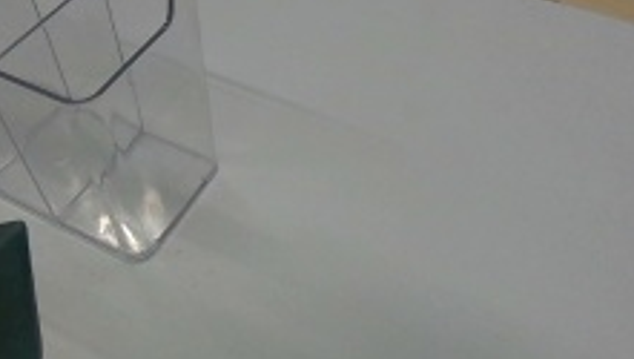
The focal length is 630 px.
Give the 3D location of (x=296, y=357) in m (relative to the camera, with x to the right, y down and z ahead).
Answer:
(-0.007, 0.062, 0.215)

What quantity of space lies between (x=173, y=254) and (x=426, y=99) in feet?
0.451

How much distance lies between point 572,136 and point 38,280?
232 millimetres

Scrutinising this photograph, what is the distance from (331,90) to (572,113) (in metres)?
0.110

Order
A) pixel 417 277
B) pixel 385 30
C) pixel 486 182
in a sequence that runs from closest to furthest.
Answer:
1. pixel 417 277
2. pixel 486 182
3. pixel 385 30

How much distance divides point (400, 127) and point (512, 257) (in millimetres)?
77

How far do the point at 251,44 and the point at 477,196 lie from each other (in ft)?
0.450

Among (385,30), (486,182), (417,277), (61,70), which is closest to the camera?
(61,70)

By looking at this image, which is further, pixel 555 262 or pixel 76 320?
pixel 555 262

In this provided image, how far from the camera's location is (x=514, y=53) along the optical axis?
0.317 meters

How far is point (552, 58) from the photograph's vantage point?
1.032ft

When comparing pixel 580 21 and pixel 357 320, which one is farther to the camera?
pixel 580 21

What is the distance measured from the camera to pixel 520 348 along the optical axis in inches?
8.67

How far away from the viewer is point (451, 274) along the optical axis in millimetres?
238

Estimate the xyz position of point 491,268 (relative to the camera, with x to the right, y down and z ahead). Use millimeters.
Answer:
(66, 34, 240)

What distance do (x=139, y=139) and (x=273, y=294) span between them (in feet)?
0.249

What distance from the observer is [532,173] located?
0.270m

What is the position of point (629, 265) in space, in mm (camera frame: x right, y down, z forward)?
(119, 33, 243)

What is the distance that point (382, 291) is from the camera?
233 mm

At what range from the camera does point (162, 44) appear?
0.626ft

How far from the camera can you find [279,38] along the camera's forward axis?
32.0 cm

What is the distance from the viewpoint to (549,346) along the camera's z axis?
22.2 centimetres

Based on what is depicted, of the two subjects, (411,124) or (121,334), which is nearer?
(121,334)
